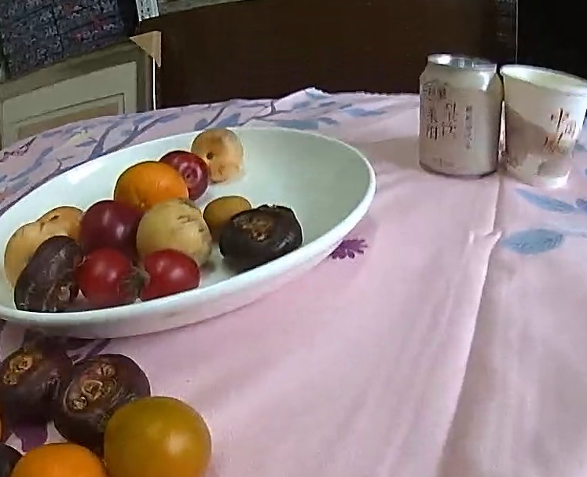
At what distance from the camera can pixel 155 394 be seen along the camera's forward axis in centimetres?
19.0

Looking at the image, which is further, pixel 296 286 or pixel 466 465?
pixel 296 286

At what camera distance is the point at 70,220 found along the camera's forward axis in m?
0.28

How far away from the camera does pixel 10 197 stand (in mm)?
450

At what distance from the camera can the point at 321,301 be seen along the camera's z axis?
232 millimetres

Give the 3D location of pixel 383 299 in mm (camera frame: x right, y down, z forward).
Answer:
(43, 29, 229)

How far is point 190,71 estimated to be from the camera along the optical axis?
1191mm

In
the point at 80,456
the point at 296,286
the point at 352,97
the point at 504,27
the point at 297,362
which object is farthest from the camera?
the point at 504,27

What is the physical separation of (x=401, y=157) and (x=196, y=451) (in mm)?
318

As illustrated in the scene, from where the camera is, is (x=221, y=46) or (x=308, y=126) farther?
(x=221, y=46)

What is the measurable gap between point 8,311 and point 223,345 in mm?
104

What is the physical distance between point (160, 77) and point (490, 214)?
1111 millimetres

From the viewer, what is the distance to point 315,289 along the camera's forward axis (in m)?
0.24

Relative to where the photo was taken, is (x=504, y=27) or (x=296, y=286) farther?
(x=504, y=27)

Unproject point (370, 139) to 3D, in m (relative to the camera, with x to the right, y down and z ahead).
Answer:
(0.069, -0.094, 0.441)

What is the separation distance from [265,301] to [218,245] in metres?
0.05

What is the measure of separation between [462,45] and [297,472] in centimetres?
107.4

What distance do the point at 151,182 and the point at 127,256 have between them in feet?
0.18

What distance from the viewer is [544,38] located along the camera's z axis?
34.11 inches

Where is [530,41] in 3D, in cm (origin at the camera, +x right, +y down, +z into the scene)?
(47.9, -44.8, 88.1)

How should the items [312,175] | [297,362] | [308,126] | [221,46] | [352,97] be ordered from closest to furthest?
[297,362] → [312,175] → [308,126] → [352,97] → [221,46]

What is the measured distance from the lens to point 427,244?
0.895ft

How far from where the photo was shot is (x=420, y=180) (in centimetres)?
35.7
